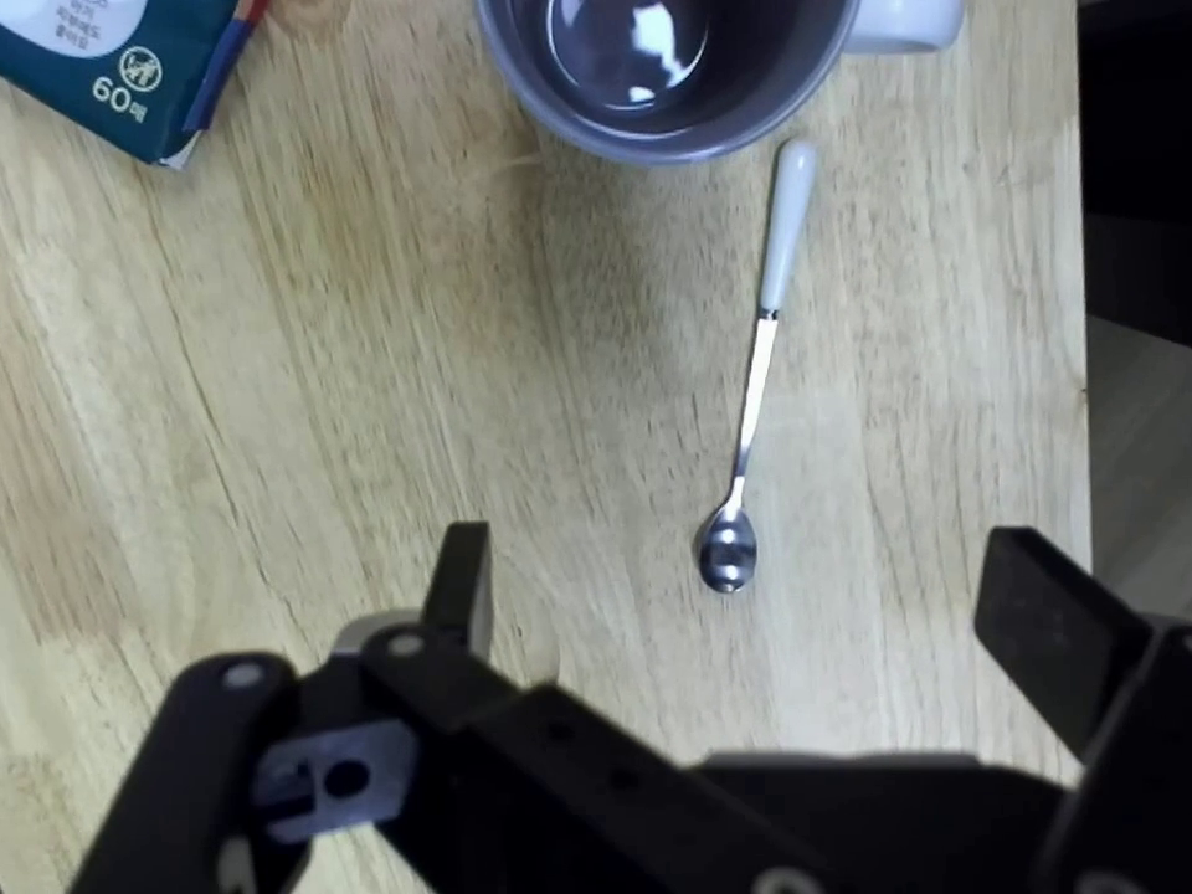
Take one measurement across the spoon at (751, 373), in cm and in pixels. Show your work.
Actual span ≈ 17.1 cm
Opposite edges: (719, 592), (786, 145)
Apparent span = √((786 − 719)² + (592 − 145)²) = 452 px
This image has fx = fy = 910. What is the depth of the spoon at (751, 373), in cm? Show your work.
Distance = focal length × actual span ÷ apparent span = 910 × 17.1 ÷ 452 = 34.4 cm
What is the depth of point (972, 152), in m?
0.326
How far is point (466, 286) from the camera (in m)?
0.342
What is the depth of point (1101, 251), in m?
0.651
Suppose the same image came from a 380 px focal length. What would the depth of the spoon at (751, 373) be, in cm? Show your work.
Distance = focal length × actual span ÷ apparent span = 380 × 17.1 ÷ 452 = 14.4 cm
